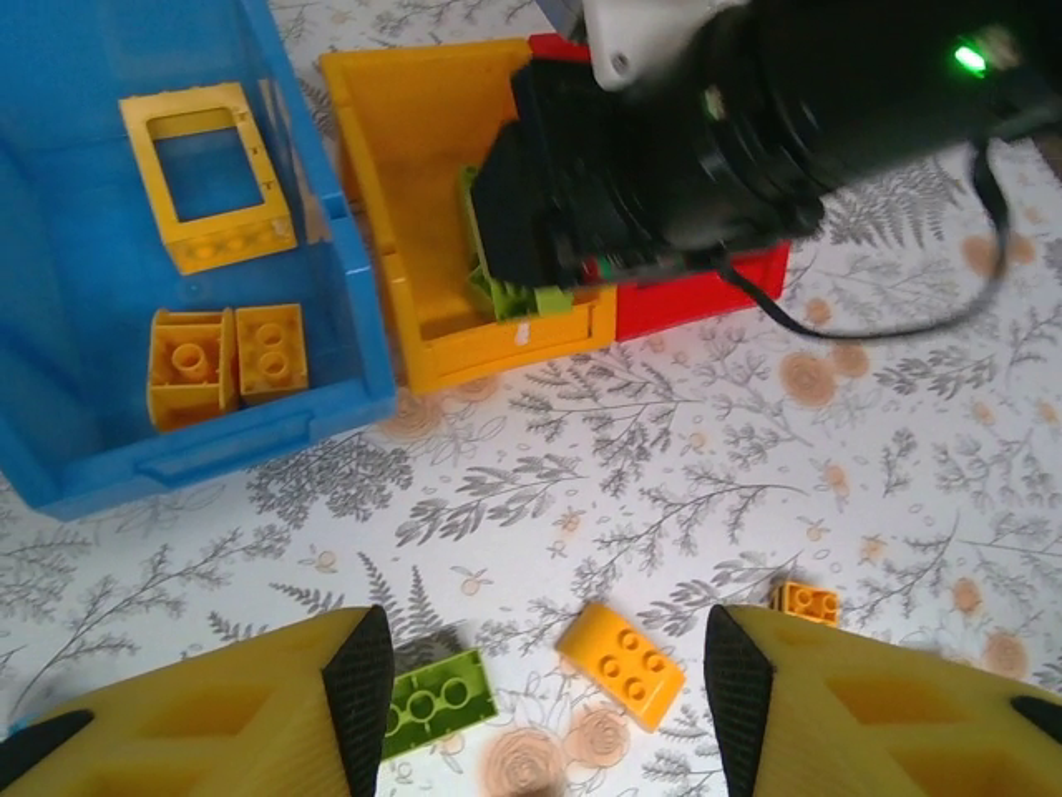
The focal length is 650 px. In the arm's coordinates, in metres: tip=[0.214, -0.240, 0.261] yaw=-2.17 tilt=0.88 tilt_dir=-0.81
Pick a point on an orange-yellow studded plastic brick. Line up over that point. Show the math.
Orange-yellow studded plastic brick: pixel (603, 646)
Spot straight below the gripper: (424, 664)
Offset right in the image ~ 0.088 m
Offset up in the image ~ 0.008 m
Image right, in the arm's axes = (cos(yaw), sin(yaw)) = (cos(-2.17), sin(-2.17)) = (-0.564, -0.826)
Image up, in the arm's axes = (-sin(yaw), cos(yaw)) = (0.826, -0.564)
Move = offset right * image right + offset up * image up = 0.088 * (-0.564, -0.826) + 0.008 * (0.826, -0.564) = (-0.043, -0.077) m
Target = tip + move = (0.214, -0.240) + (-0.043, -0.077) = (0.171, -0.317) m
Distance to move = sqrt((-0.043)**2 + (-0.077)**2) = 0.088 m
Lined up to begin with (within 0.02 m)? 0.088 >= 0.02, so no
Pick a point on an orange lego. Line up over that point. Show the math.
Orange lego: pixel (271, 341)
Spot straight below the gripper: (424, 664)
Offset right in the image ~ -0.089 m
Offset up in the image ~ 0.155 m
Image right, in the arm's axes = (cos(yaw), sin(yaw)) = (cos(-2.17), sin(-2.17)) = (-0.564, -0.826)
Image up, in the arm's axes = (-sin(yaw), cos(yaw)) = (0.826, -0.564)
Move = offset right * image right + offset up * image up = -0.089 * (-0.564, -0.826) + 0.155 * (0.826, -0.564) = (0.178, -0.014) m
Target = tip + move = (0.214, -0.240) + (0.178, -0.014) = (0.392, -0.254) m
Distance to move = sqrt(0.178**2 + (-0.014)**2) = 0.179 m
Lined up to begin with (within 0.02 m)? 0.179 >= 0.02, so no
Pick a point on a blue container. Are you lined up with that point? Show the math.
Blue container: pixel (87, 266)
Spot straight below the gripper: (424, 664)
Offset right in the image ~ -0.192 m
Offset up in the image ~ 0.198 m
Image right, in the arm's axes = (cos(yaw), sin(yaw)) = (cos(-2.17), sin(-2.17)) = (-0.564, -0.826)
Image up, in the arm's axes = (-sin(yaw), cos(yaw)) = (0.826, -0.564)
Move = offset right * image right + offset up * image up = -0.192 * (-0.564, -0.826) + 0.198 * (0.826, -0.564) = (0.272, 0.047) m
Target = tip + move = (0.214, -0.240) + (0.272, 0.047) = (0.486, -0.193) m
Distance to move = sqrt(0.272**2 + 0.047**2) = 0.276 m
Lined up (within 0.02 m)? 0.276 >= 0.02, so no
